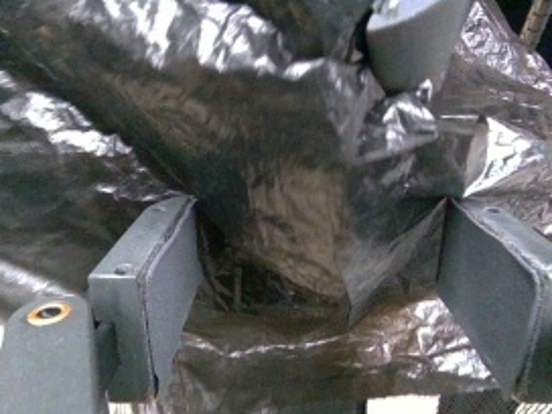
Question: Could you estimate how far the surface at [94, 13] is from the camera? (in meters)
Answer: 0.085

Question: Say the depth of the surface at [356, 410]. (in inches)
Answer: 14.8

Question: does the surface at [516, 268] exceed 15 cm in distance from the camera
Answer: no

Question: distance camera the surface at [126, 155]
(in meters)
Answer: 0.110

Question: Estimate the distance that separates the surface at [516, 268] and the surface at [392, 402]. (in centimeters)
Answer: 35.2

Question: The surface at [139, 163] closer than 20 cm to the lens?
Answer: yes

